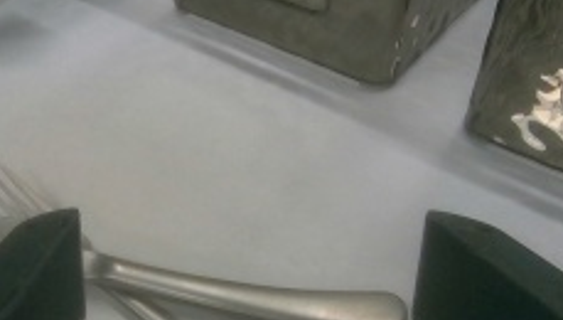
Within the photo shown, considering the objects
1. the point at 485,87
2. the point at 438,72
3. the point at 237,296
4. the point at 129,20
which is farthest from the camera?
the point at 129,20

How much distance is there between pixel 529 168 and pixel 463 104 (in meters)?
0.045

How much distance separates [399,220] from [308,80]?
0.096 meters

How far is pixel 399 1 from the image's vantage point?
0.797ft

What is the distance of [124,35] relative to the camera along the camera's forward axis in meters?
0.321

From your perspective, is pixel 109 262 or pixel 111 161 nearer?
pixel 109 262

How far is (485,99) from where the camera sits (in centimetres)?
23.7

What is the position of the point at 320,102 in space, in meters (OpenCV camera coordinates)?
(0.018, -0.028, 0.273)

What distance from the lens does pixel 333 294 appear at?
0.196 metres

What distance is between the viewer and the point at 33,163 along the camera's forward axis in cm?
25.0

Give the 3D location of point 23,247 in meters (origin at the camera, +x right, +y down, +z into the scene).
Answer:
(-0.040, 0.013, 0.077)

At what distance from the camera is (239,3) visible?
297mm

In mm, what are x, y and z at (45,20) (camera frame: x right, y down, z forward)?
(-154, -91, 337)

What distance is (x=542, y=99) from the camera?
22.0 centimetres

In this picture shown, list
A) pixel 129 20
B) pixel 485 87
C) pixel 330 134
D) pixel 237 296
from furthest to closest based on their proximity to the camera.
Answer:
1. pixel 129 20
2. pixel 330 134
3. pixel 485 87
4. pixel 237 296

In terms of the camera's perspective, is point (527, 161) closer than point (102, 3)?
Yes

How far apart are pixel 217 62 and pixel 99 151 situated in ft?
0.276

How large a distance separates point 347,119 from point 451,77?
58mm

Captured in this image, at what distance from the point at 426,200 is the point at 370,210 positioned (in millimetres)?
24

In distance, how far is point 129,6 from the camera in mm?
343

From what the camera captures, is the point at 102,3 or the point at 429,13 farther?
the point at 102,3

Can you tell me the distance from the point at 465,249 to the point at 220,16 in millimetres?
252

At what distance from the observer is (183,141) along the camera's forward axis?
0.258m
